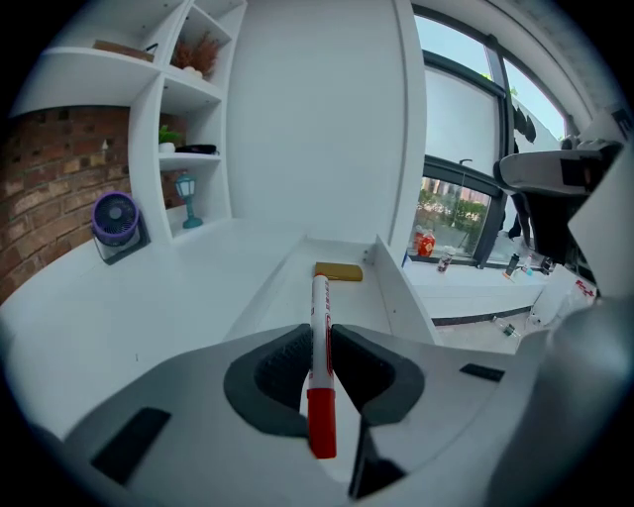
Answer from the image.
the point at (255, 287) distance from viewpoint:
21.6 centimetres
the point at (341, 280) distance from viewpoint:
44.2 centimetres
the point at (413, 237) distance from viewpoint:
107.0 centimetres
